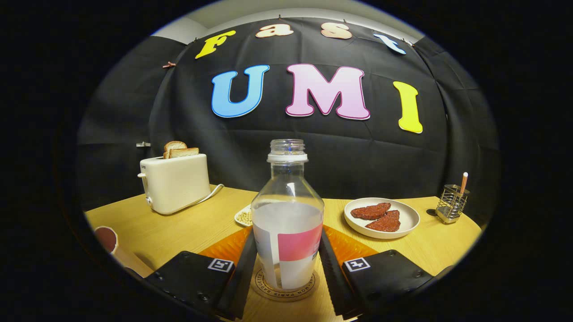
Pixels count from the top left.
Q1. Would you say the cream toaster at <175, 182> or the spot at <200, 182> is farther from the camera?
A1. When the cream toaster at <175, 182> and the spot at <200, 182> are compared by camera distance, the farther is the spot at <200, 182>.

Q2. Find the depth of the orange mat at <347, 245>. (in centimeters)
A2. The orange mat at <347, 245> has a depth from the camera of 9.4 cm.

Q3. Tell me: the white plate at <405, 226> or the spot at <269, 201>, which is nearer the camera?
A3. Out of the white plate at <405, 226> and the spot at <269, 201>, closest to the camera is the spot at <269, 201>.

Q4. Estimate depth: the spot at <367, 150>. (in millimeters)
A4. The z-distance from the camera to the spot at <367, 150> is 507 mm.

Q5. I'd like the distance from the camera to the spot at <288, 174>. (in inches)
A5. Looking through the camera, the spot at <288, 174> is about 4.1 in away.

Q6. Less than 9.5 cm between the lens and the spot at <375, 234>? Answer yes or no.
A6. no

